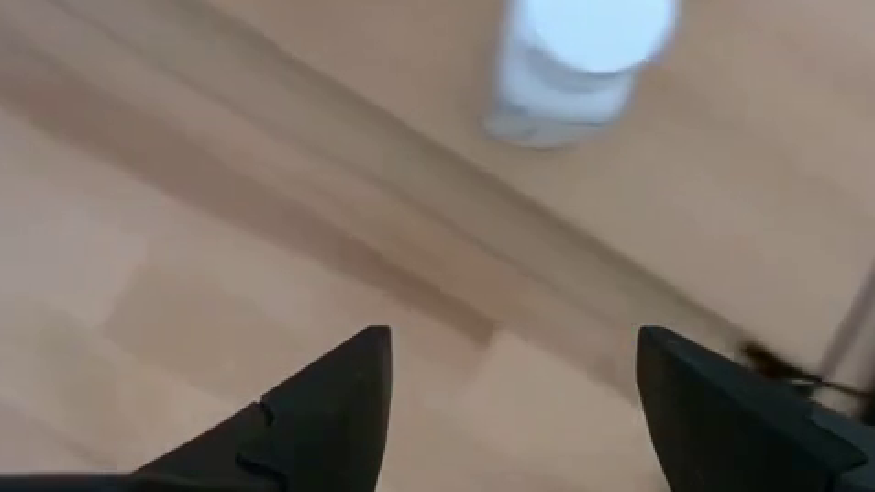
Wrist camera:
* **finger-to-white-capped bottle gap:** 8.2 cm
